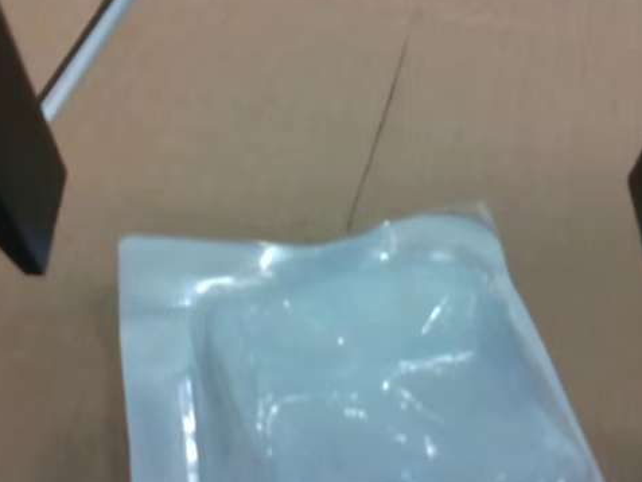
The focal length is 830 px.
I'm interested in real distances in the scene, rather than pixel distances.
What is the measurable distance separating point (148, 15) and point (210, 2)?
0.017 metres

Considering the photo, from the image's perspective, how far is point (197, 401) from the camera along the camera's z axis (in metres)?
0.137

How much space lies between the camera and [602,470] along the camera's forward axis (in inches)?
5.39

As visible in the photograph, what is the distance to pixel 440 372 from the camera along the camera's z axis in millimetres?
133

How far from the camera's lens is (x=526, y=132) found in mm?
191

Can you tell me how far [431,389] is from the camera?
131mm

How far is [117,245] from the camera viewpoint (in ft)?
0.554

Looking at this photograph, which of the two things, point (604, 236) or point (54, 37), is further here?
point (54, 37)

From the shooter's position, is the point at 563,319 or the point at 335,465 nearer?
the point at 335,465

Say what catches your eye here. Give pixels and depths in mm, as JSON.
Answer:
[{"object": "packet", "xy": [357, 405], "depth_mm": 128}]

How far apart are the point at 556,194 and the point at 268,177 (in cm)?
6.2

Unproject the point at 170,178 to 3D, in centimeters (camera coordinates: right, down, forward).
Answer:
(-3.3, -1.4, 18.1)

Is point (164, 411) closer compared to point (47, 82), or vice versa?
point (164, 411)

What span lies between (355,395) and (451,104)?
3.63 inches

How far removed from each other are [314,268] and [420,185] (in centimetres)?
3.8

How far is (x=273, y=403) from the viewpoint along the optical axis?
0.129m

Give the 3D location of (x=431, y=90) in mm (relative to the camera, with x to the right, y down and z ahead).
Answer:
(26, -36, 201)

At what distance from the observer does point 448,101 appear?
0.199 meters
